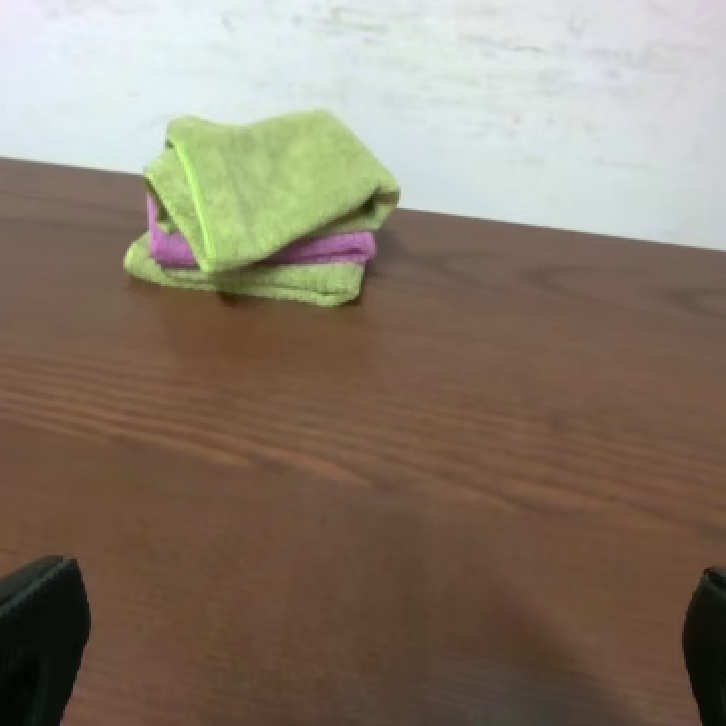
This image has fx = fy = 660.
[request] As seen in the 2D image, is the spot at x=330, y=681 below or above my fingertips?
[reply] below
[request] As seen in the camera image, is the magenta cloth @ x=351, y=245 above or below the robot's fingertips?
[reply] above
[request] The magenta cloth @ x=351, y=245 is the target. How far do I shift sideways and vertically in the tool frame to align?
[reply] left 2.2 cm, down 5.7 cm
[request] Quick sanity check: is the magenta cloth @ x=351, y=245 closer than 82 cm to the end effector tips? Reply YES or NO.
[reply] YES
